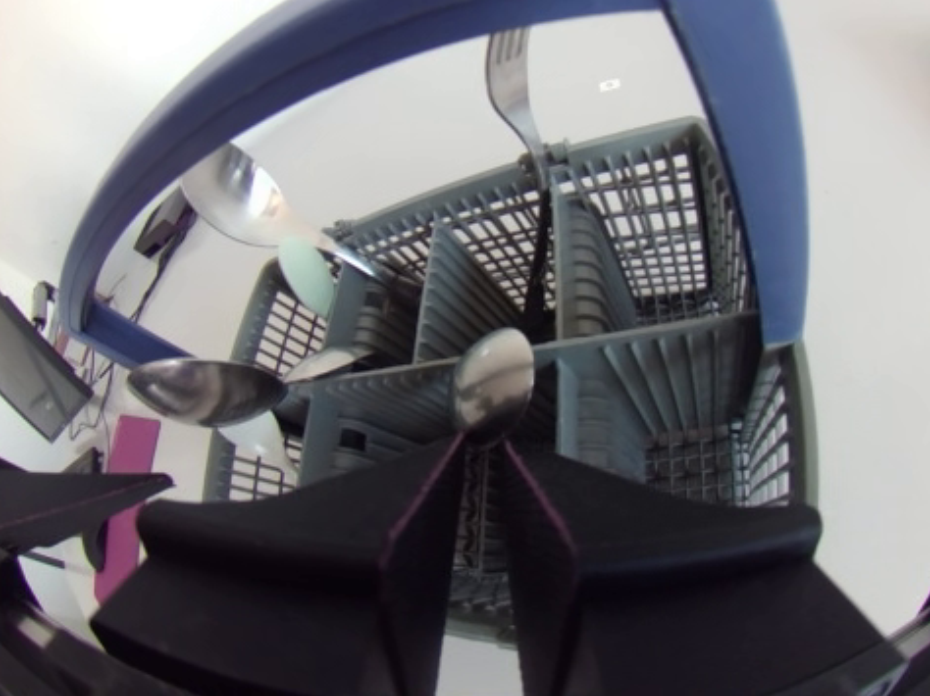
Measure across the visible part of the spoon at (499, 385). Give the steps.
True size ≈ 2.0 cm
Endpoints: (452, 385), (534, 385)
Size in the image = 534 - 452 = 82 px
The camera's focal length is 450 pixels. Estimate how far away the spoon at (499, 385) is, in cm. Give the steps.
Distance = focal length * true size / size in the image = 450 * 2.0 / 82 = 11.0 cm
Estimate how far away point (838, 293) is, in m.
0.18
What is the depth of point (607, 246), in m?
0.16
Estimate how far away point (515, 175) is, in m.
0.15
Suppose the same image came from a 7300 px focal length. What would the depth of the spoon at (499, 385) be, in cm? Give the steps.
Distance = focal length * true size / size in the image = 7300 * 2.0 / 82 = 178.0 cm
